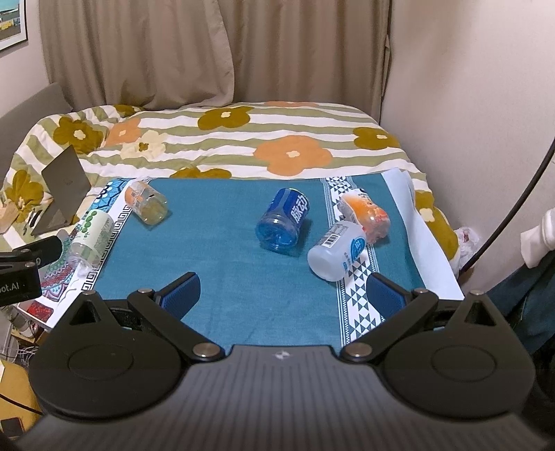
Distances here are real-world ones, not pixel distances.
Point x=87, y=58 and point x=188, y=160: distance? 118.1 centimetres.
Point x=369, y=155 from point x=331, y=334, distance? 79.9 centimetres.
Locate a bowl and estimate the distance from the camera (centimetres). Not in view.
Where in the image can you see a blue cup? x=283, y=220
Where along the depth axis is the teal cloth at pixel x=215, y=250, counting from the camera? 41.0 centimetres.
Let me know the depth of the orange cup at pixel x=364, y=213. 39.6 centimetres.
